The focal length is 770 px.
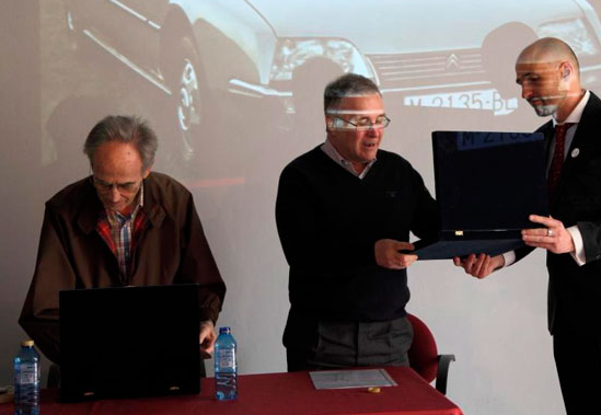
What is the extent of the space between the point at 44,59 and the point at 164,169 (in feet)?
2.72

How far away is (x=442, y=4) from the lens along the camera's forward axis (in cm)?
402

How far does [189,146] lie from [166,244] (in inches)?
31.6

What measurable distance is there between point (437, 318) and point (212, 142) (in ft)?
4.96

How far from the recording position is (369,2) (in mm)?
4002

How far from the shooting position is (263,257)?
4062mm

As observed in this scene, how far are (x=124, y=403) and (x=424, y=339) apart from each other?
4.63 ft

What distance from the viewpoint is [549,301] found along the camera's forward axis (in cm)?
306

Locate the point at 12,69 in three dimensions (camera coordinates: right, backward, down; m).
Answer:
(-1.47, -3.95, -0.71)

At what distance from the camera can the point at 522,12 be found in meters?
4.05

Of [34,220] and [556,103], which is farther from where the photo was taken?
[34,220]

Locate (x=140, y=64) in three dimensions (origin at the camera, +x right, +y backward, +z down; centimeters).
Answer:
(-82, -397, -74)

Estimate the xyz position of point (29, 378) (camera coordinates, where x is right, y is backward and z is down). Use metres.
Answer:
(-0.85, -2.45, 0.53)

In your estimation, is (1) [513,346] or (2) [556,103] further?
(1) [513,346]

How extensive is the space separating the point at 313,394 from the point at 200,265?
1.04 meters

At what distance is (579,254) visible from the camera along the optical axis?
2735mm

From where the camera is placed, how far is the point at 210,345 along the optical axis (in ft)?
10.0

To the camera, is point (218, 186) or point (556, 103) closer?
point (556, 103)

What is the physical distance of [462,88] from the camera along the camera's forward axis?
4.04m

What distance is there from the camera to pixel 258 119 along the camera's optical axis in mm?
4001

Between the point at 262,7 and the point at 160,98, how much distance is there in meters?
0.71
